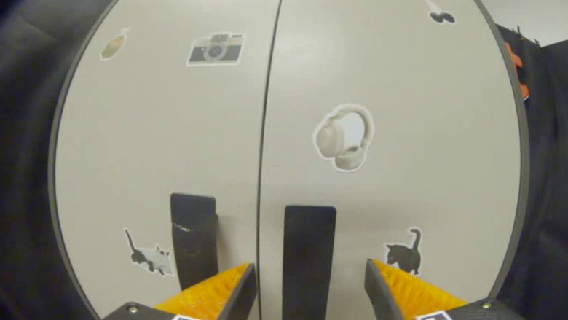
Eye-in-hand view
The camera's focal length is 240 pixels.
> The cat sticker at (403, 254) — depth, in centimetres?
16.2 cm.
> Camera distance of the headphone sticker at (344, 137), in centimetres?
17.2 cm.
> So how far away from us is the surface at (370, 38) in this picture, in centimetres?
17.6 cm.
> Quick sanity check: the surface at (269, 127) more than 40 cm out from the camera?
No.
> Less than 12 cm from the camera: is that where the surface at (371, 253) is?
No.
